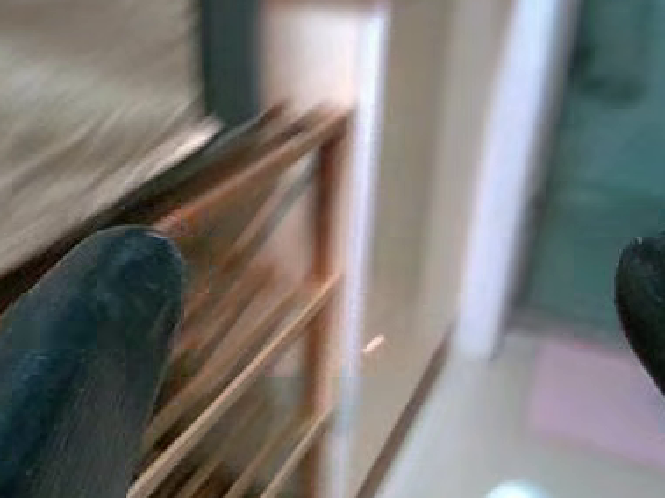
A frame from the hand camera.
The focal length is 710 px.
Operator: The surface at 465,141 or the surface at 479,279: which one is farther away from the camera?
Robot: The surface at 479,279
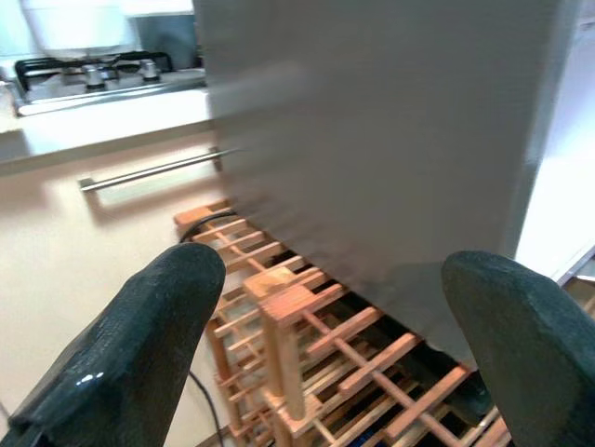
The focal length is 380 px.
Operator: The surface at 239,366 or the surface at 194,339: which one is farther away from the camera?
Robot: The surface at 239,366
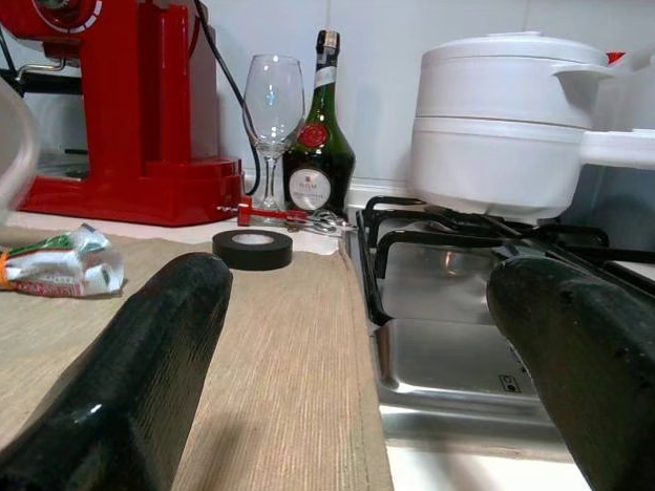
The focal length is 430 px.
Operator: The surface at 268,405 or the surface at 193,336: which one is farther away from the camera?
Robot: The surface at 268,405
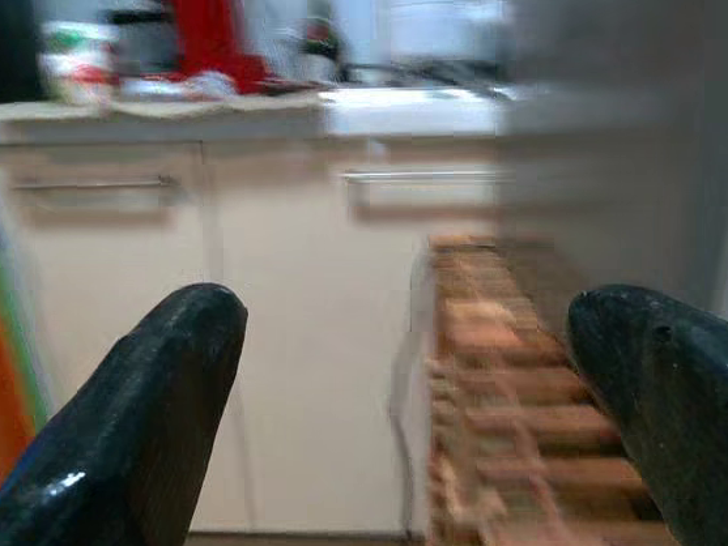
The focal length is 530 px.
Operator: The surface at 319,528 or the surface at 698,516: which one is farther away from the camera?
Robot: The surface at 319,528
